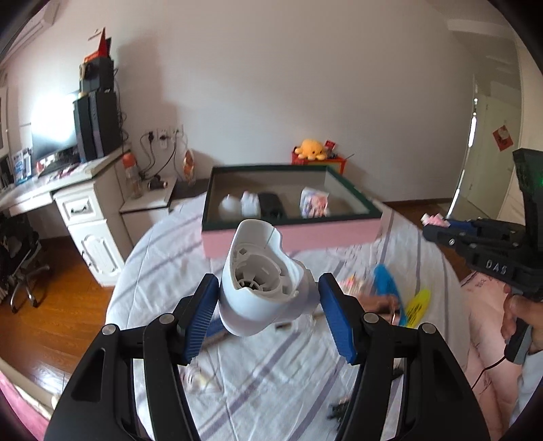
Q: How far away does the surface at (415, 258) sit from the point where this was shot? Say it as you would aloud.
A: Eleven inches.
Q: The surface at (148, 132) and the surface at (210, 264): which of them is farther from the lens?
A: The surface at (148, 132).
Q: Is the surface at (299, 236) located more distant from the camera compared to the surface at (324, 358)?
A: Yes.
Q: How much distance separates the camera from the surface at (364, 204)? Say it as you would aloud.
A: Fourteen inches.
Q: Distance of the surface at (152, 150) from the lens? Say it as you would aloud.
A: Forty-five inches.
Q: how far away is the surface at (299, 236) from the surface at (210, 264)
Say it as you would aloud.
A: Five inches.
Q: Distance from the surface at (364, 204) to the surface at (148, 132)? Say it as you would aloud.
A: Fifty-two inches.
